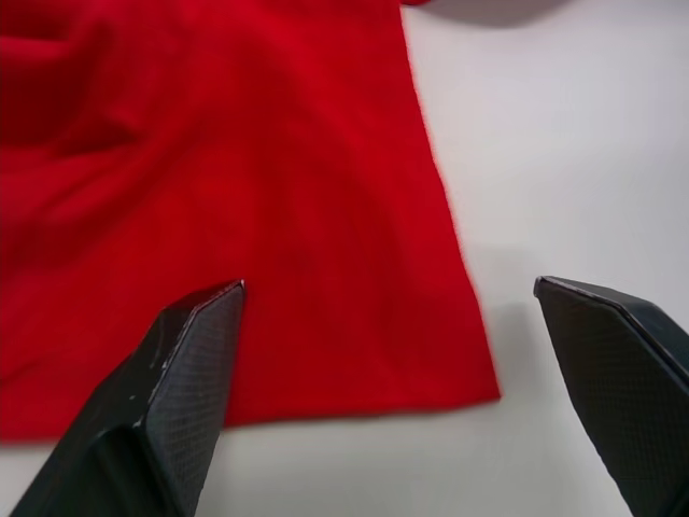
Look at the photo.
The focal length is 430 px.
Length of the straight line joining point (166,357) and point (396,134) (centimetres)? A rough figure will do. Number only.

9

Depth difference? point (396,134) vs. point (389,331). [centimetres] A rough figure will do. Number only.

3

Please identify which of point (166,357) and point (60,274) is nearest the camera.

point (166,357)

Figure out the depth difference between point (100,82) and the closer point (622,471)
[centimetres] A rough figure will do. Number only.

5

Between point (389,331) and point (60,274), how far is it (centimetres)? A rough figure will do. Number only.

8

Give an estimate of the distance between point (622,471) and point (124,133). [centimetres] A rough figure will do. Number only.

14

